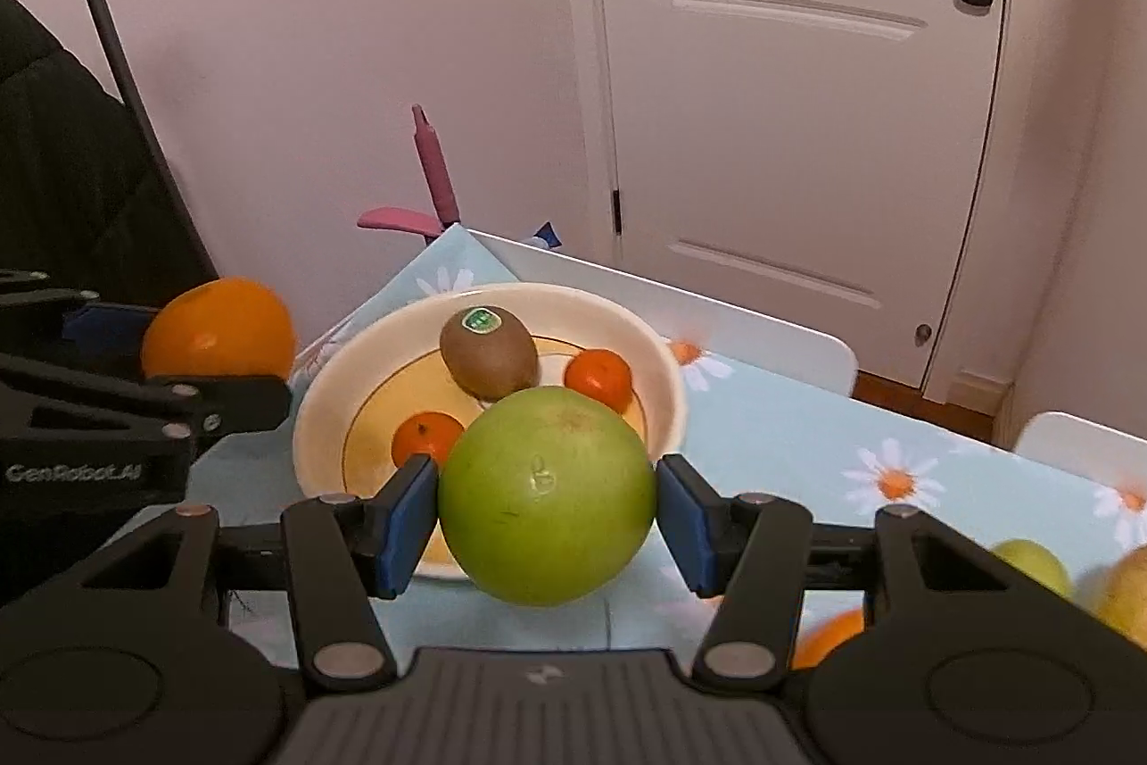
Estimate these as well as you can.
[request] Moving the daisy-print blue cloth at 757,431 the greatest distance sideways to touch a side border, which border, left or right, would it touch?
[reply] left
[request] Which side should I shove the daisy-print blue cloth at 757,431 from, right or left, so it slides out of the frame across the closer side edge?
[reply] left
